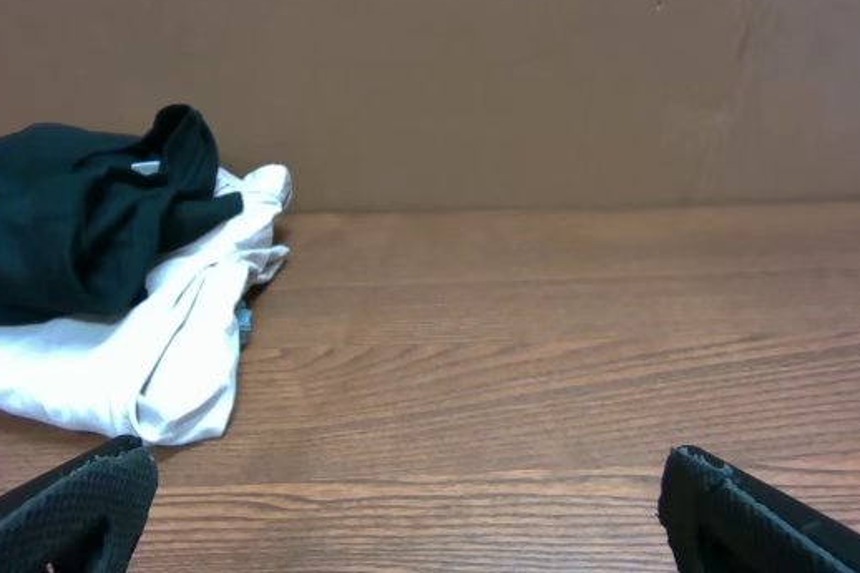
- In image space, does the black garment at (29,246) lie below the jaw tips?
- no
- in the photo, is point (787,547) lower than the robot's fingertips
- yes
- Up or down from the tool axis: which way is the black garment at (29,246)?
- down
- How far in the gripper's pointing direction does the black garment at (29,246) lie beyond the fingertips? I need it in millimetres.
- 208 mm
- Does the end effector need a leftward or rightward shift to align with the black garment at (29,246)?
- left
